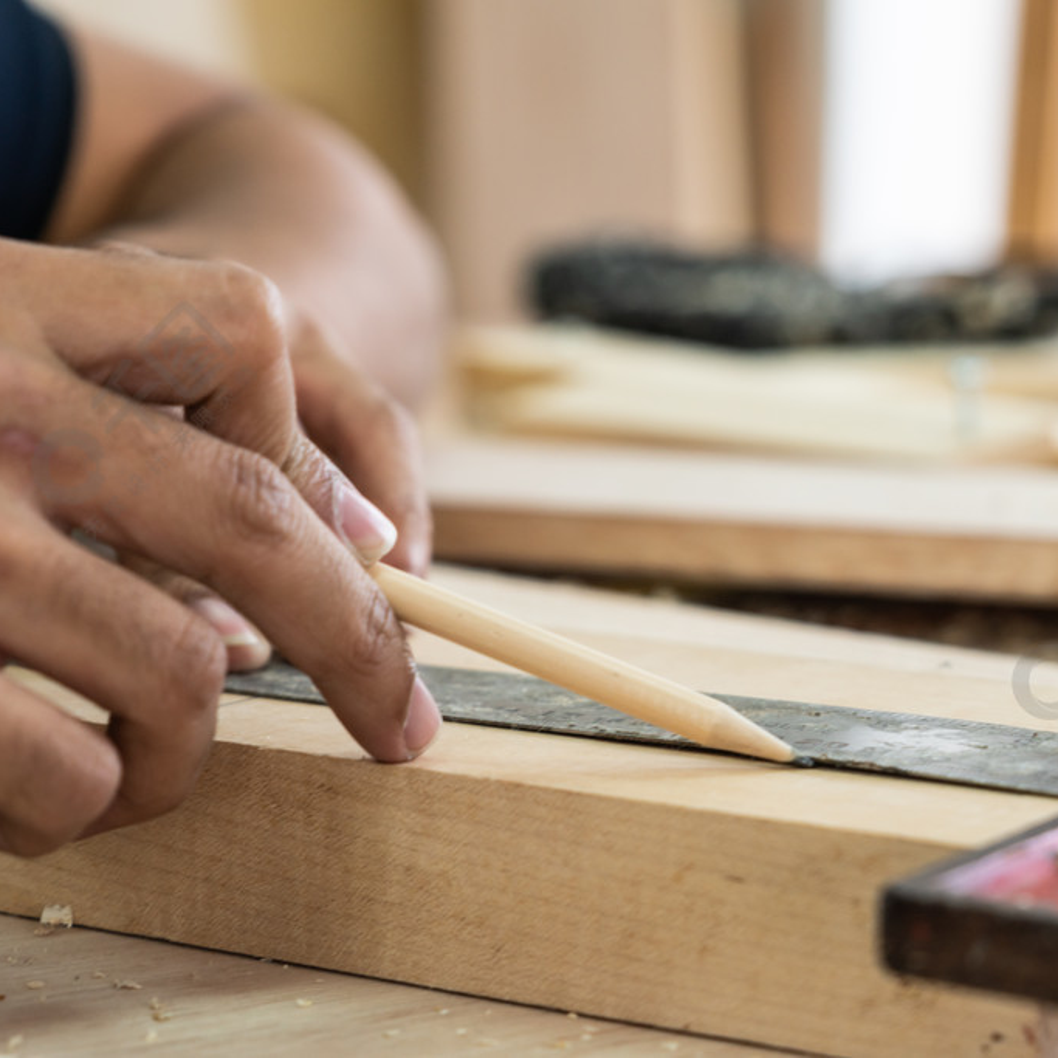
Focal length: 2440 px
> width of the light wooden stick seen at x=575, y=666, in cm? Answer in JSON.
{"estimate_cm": 0.8}
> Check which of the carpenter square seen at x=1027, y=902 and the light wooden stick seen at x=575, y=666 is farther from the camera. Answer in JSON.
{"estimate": "light wooden stick"}
